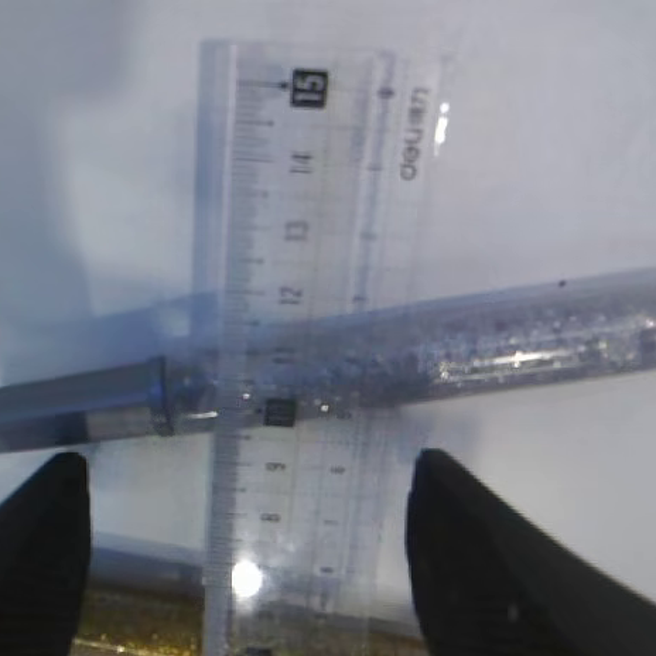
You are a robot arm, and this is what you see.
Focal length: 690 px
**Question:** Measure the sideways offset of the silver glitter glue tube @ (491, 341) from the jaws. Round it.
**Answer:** Right 4 centimetres

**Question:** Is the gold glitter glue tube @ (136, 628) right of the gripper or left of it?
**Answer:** Left

